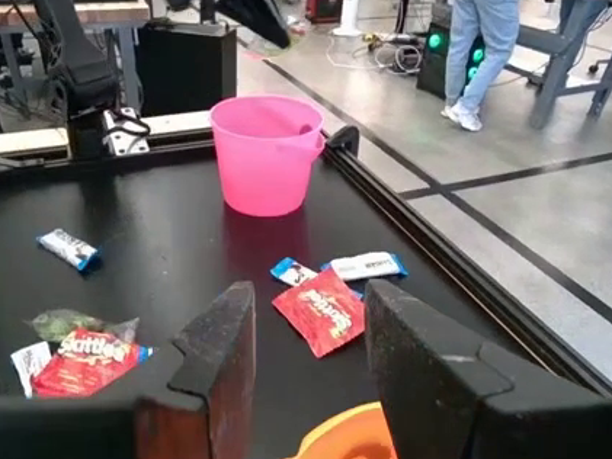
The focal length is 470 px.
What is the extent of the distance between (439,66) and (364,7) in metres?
2.496

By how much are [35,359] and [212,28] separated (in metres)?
2.790

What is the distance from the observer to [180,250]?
543 mm

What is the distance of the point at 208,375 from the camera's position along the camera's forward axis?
0.209ft

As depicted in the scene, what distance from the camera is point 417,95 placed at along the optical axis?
369.8cm

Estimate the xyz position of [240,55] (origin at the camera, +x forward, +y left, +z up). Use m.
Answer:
(4.255, 0.603, 1.583)

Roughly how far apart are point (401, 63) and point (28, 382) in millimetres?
4204

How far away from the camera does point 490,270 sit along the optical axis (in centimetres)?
197.6

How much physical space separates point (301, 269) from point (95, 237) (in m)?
0.253

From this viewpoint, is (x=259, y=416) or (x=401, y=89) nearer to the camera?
(x=259, y=416)

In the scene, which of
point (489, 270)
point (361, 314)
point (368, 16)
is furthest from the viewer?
point (368, 16)

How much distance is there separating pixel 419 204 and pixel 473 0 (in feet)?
4.792

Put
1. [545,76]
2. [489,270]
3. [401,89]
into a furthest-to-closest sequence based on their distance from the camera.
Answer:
[401,89]
[545,76]
[489,270]

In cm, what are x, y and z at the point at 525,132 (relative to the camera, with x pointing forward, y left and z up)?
(320.7, -142.1, 63.1)

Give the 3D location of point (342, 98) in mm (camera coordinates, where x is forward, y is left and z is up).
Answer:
(3532, -260, 975)

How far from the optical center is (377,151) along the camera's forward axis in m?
2.809

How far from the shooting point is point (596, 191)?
2636 mm

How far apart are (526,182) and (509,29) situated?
0.972 metres

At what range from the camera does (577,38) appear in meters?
3.020

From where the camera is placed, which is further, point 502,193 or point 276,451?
point 502,193

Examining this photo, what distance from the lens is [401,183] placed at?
2.510m

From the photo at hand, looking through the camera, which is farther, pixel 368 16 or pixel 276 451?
pixel 368 16

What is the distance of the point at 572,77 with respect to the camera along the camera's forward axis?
375.2cm
